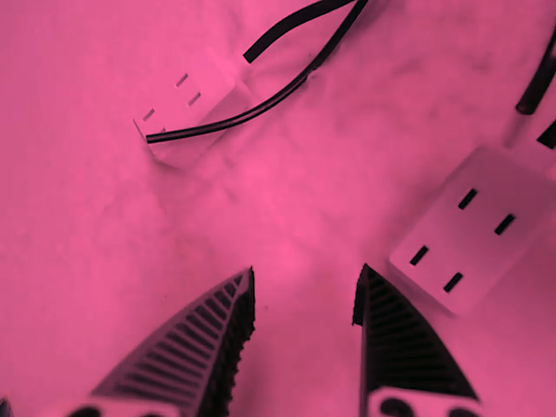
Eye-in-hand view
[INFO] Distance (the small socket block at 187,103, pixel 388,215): 9 cm.
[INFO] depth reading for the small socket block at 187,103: 16 cm.
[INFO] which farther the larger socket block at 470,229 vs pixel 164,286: Pixel 164,286.
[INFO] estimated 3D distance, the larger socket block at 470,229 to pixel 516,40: 7 cm.
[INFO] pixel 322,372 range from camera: 14 cm.
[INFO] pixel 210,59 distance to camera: 16 cm.
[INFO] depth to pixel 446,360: 9 cm.
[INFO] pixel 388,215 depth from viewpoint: 14 cm.
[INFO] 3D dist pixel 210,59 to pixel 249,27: 3 cm.
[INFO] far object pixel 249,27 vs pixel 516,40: Pixel 249,27.
